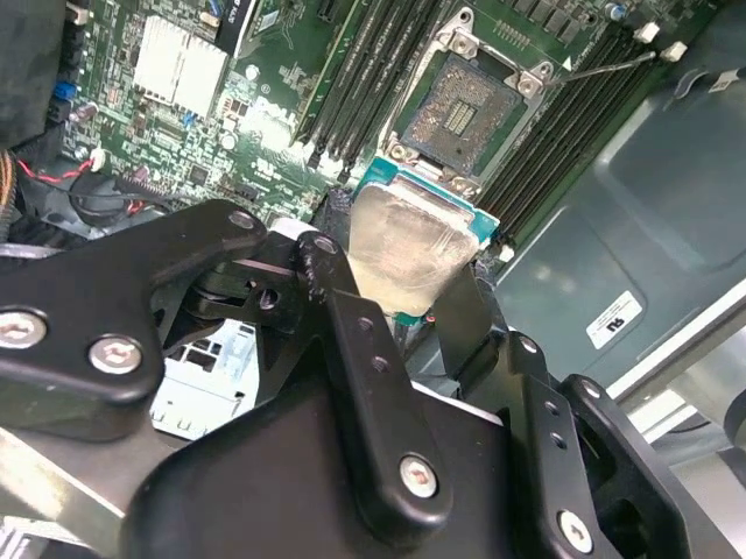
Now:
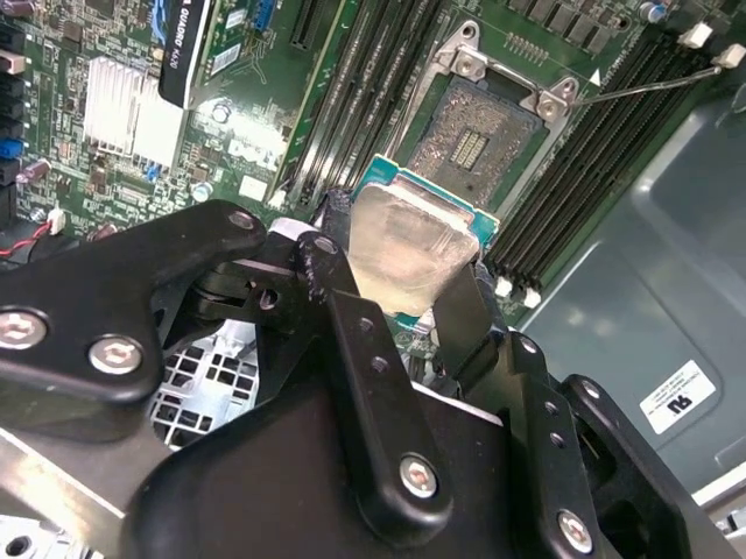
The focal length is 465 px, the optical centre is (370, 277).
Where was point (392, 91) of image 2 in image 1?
[398, 63]
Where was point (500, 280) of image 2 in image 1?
hidden
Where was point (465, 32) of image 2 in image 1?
[462, 16]
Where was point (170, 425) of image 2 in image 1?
[186, 347]
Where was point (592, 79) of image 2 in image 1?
[565, 65]
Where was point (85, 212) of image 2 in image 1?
[123, 153]
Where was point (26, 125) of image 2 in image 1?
[81, 71]
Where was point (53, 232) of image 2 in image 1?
[93, 169]
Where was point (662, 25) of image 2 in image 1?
[621, 22]
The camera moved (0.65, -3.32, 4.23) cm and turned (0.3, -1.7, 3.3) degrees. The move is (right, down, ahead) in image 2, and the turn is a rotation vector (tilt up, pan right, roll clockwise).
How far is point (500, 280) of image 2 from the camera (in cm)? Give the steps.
Match in image 1: hidden, so can't triangulate
Depth by eye ≈ 26.9 cm
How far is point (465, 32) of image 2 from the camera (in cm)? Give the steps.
Match in image 1: (462, 16)
Lens distortion: small
Without the rotation = (462, 16) rotated by (-0.3, 1.7, -3.3) degrees = (461, 12)
Disparity in y = 12 - 32 = -20 px
Pixels from centre = 12 - 277 = -265 px
Depth = (focal length × move down - pixels from centre × move ahead) / disparity = (465 × (-3.32) - (-265) × 4.23) / (-20) = (-1543.8 - (-1120.95)) / (-20) = -422.85 / (-20) = 21.1 cm
